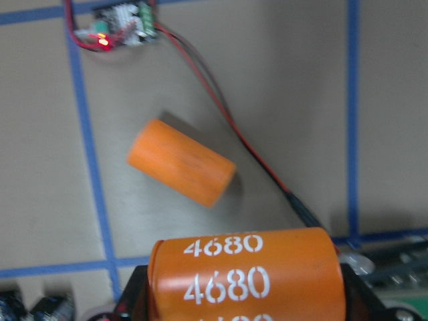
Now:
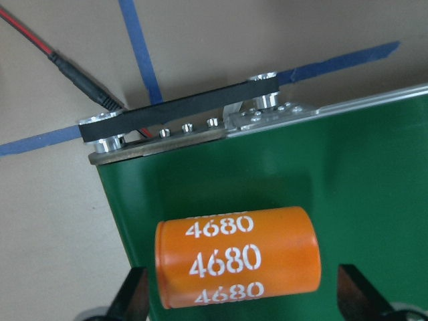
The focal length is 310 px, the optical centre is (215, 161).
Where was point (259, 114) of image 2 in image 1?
out of view
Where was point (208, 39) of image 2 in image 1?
[405, 191]
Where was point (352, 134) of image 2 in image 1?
out of view
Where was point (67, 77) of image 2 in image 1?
[290, 205]
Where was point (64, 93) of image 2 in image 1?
[285, 215]
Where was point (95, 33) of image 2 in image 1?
[322, 177]
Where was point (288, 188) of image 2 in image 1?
out of view
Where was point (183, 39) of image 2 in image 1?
[386, 190]
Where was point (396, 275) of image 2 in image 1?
out of view
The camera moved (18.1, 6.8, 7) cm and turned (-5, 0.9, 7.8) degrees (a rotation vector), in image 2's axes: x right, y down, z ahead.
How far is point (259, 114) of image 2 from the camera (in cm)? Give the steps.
Match in image 1: out of view, so can't triangulate
Depth by eye ≈ 19.5 cm
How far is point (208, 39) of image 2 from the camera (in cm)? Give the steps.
Match in image 1: (405, 191)
Lens distortion: small
With the camera's turn undone = (405, 191) rotated by (5, -0.9, -7.8) degrees = (399, 138)
Parallax in x = 399 - 208 = 191 px
Pixels from centre = 399 - 215 = 184 px
Depth = (focal length · move right - pixels from centre · move ahead) / parallax = (310 · 18.1 - 184 · 7) / 191 = (5611 - 1288) / 191 = 4323 / 191 = 22.6 cm
